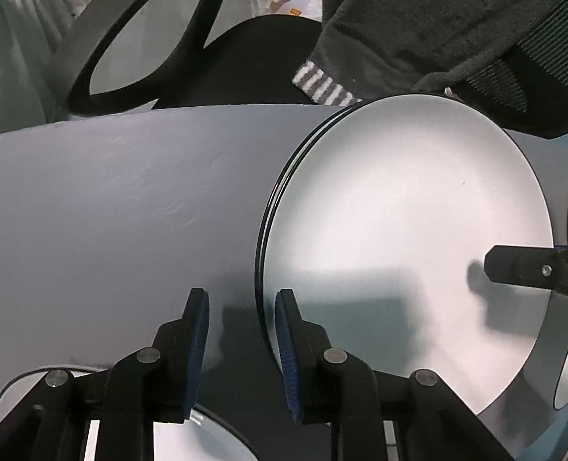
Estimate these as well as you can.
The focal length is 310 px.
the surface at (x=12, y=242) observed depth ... 0.125 meters
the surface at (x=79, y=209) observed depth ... 0.136 meters
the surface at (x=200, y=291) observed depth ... 0.112 meters
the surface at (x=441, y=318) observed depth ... 0.152 meters
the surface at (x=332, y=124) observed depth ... 0.120 meters
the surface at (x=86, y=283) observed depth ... 0.136 meters
